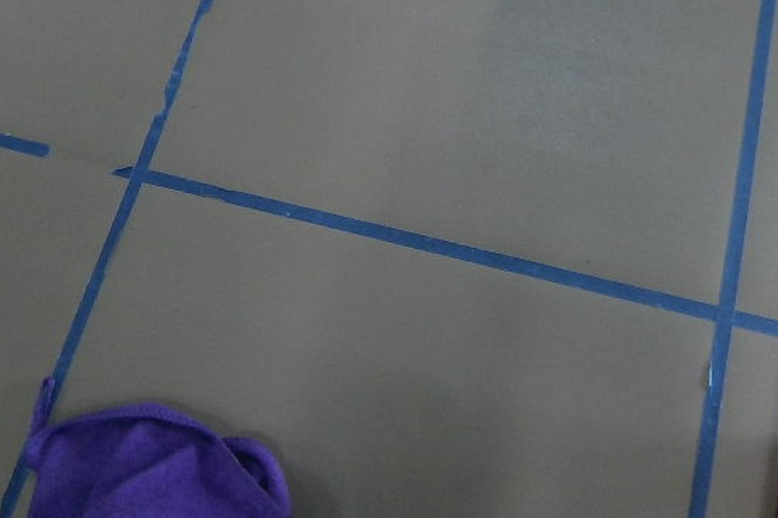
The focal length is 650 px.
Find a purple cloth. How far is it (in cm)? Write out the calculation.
Position in the image: (131, 466)
Opposite edges: (25, 454), (271, 454)
Apparent size = 271 - 25 = 246 px
True size ≈ 15.5 cm
Distance from the camera = focal length · true size / apparent size = 650 · 15.5 / 246 = 41.0 cm
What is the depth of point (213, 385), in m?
0.416
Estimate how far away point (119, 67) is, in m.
0.482
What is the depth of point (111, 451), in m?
0.403
